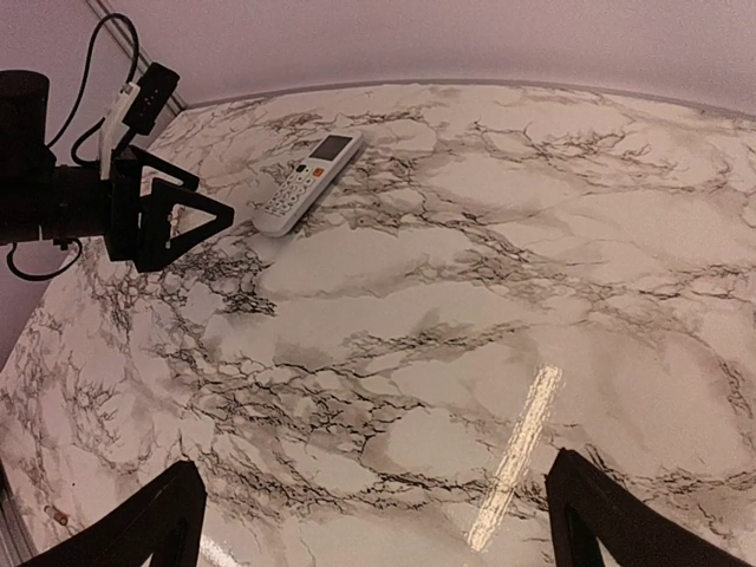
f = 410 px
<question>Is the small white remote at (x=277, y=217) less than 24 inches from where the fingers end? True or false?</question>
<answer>true</answer>
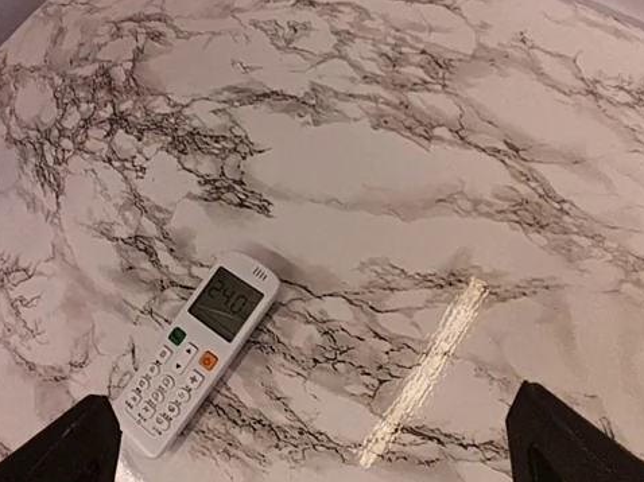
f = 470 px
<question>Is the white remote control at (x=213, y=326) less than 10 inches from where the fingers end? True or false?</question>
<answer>true</answer>
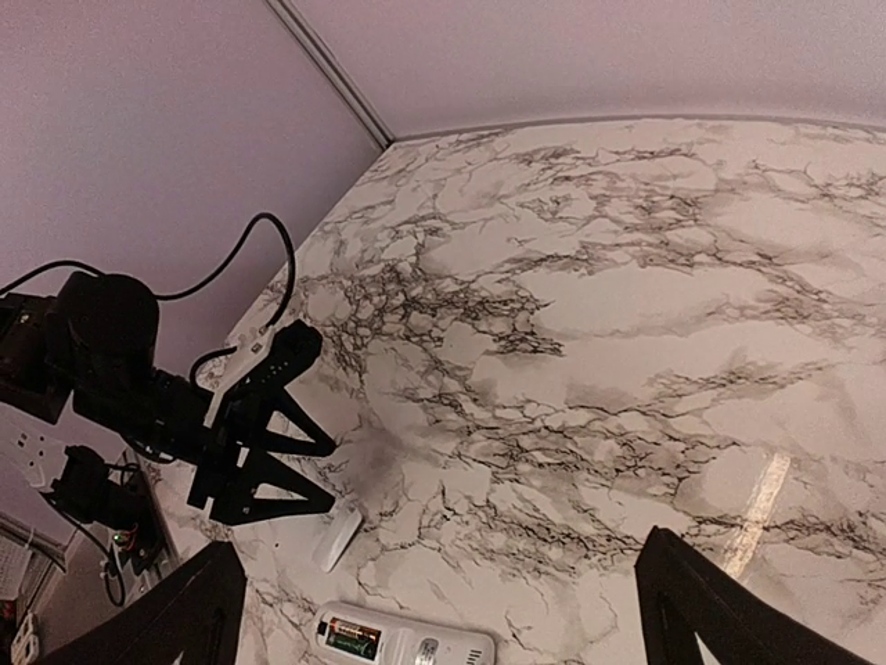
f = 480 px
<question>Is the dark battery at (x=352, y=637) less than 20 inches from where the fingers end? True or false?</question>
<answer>true</answer>
